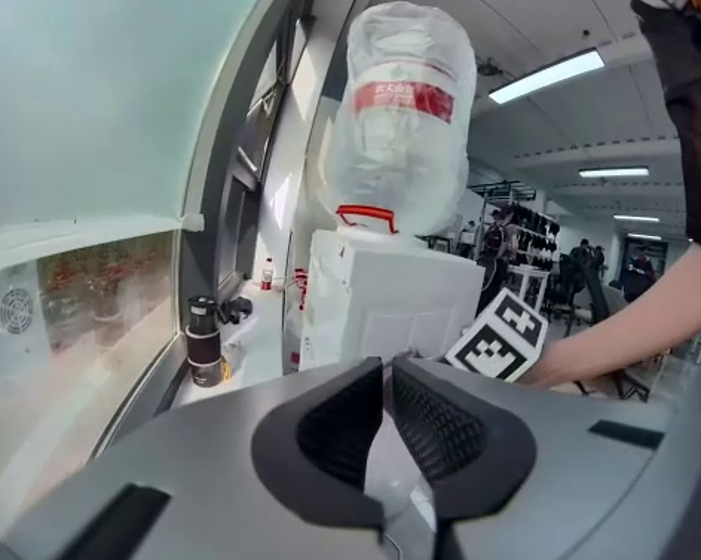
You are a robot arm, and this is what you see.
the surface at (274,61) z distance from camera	39.4 inches
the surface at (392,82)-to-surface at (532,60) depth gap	31.9 inches
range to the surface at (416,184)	13.0 inches
